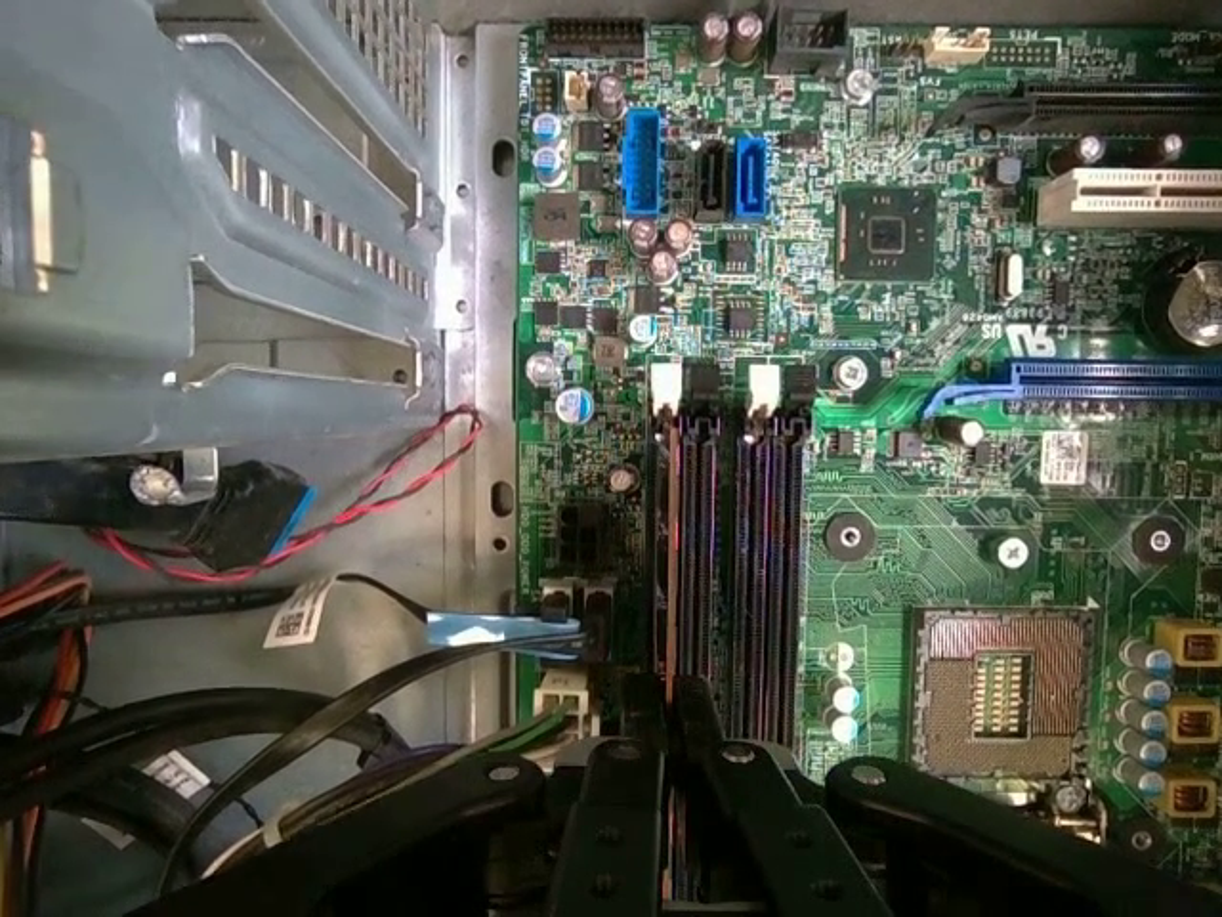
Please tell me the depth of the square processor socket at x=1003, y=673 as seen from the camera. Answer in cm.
Estimated at 18.3 centimeters.
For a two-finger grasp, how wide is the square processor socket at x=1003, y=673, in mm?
42 millimeters, roughly.
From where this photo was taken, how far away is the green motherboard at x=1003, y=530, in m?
0.182 meters from the camera.
